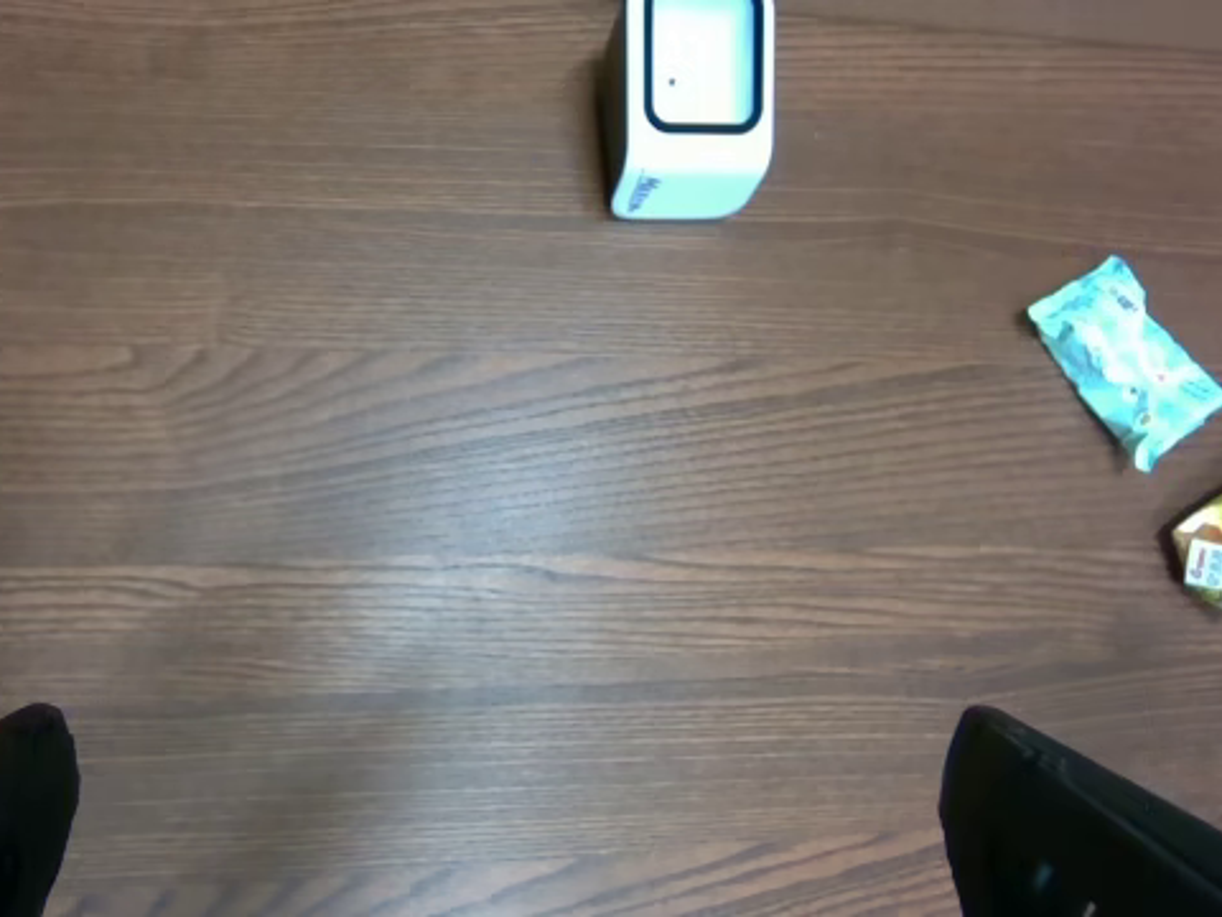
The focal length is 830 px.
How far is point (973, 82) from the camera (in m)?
0.592
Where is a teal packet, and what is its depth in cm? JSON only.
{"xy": [1149, 393], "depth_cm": 52.9}
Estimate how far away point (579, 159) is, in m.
0.531
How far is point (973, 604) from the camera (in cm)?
51.2
